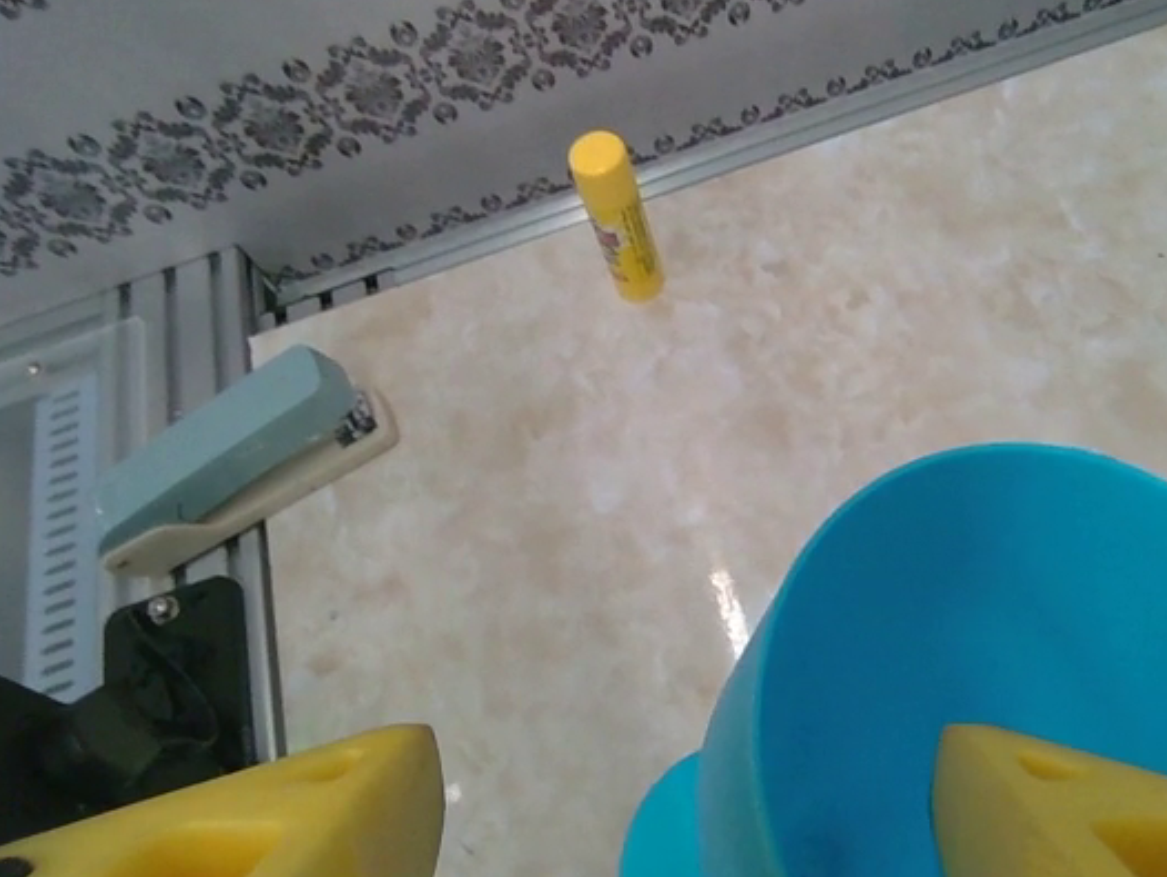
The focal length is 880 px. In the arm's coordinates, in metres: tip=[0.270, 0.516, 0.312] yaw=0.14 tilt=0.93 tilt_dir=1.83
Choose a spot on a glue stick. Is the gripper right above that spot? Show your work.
Glue stick: pixel (600, 163)
Going straight down, the gripper lands at: (791, 852)
Offset right in the picture: about -0.064 m
Offset up in the picture: about 0.276 m
Picture right, in the arm's axes = (cos(yaw), sin(yaw)) = (cos(0.14), sin(0.14)) = (0.990, 0.140)
Picture up, in the arm's axes = (-sin(yaw), cos(yaw)) = (-0.140, 0.990)
Move = offset right * picture right + offset up * picture up = -0.064 * (0.990, 0.140) + 0.276 * (-0.140, 0.990) = (-0.102, 0.264) m
Goal = tip + move = (0.270, 0.516) + (-0.102, 0.264) = (0.168, 0.780) m
Length of the move = sqrt((-0.102)^2 + 0.264^2) = 0.283 m
Lined up (within 0.02 m)? 0.283 >= 0.02, so no
